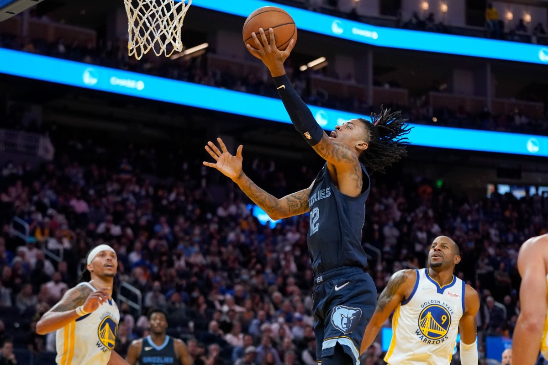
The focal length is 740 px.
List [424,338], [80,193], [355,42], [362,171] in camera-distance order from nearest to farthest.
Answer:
1. [362,171]
2. [424,338]
3. [80,193]
4. [355,42]

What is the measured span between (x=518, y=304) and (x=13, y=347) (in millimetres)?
12789

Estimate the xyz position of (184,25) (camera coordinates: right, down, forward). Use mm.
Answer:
(-2908, -5076, 24000)

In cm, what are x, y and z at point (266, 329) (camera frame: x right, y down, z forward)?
(-13, 244, 1235)

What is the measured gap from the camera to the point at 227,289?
14867 millimetres

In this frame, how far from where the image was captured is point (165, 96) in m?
19.8

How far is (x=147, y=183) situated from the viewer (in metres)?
17.9

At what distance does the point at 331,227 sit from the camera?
14.6 ft

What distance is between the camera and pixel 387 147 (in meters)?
4.91

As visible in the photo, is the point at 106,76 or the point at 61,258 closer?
the point at 61,258

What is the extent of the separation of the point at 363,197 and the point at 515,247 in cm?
1876

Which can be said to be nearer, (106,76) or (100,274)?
(100,274)

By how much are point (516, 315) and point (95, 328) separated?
13340mm

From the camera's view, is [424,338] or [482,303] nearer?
[424,338]

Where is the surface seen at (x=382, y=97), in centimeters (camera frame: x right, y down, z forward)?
(385, -304, 2639)

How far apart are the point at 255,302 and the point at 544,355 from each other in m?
10.8

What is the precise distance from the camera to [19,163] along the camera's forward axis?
18453 mm

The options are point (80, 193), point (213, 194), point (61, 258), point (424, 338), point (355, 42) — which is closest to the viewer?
point (424, 338)

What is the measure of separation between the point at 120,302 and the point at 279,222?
7009 millimetres

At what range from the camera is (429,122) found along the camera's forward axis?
24609mm

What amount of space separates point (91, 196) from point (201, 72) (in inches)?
237

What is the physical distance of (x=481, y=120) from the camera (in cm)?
2553

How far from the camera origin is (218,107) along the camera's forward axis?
67.9 feet
